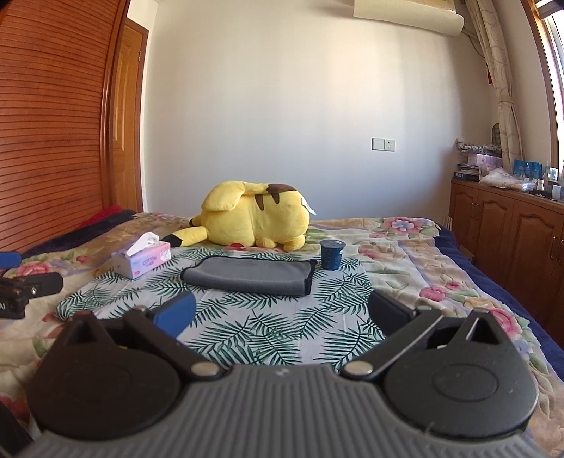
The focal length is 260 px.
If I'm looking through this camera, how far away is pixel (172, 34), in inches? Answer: 63.1
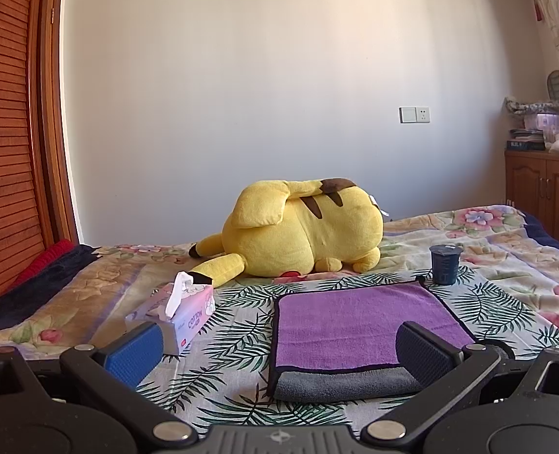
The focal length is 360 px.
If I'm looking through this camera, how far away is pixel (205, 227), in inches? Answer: 74.7
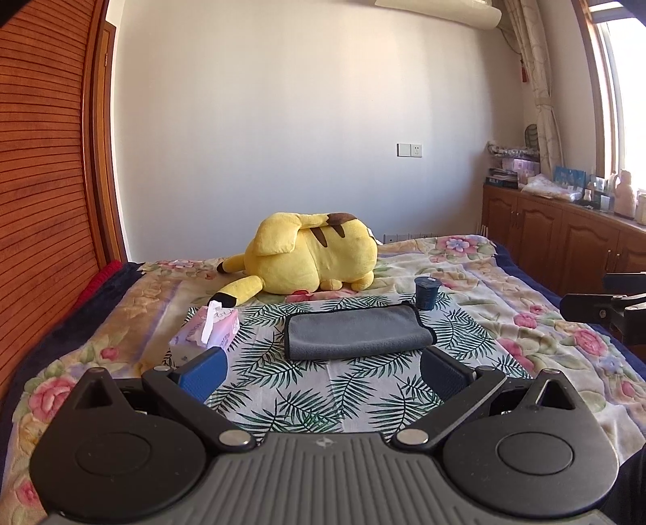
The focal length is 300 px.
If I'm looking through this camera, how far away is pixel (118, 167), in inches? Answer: 59.7
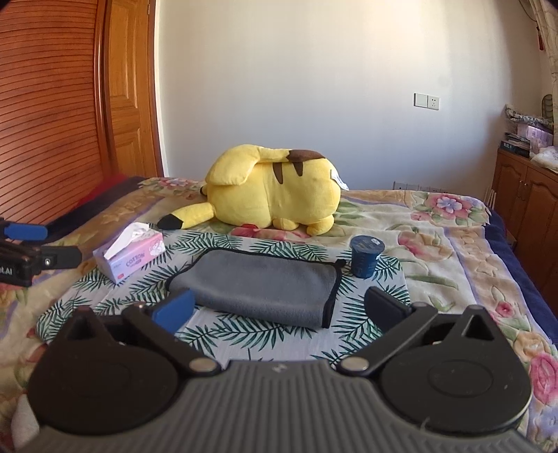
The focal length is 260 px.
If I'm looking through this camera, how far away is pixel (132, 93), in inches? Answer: 56.0
